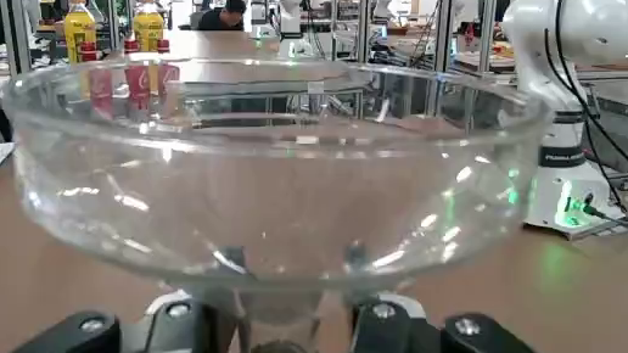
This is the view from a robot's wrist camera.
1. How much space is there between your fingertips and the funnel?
76 millimetres.
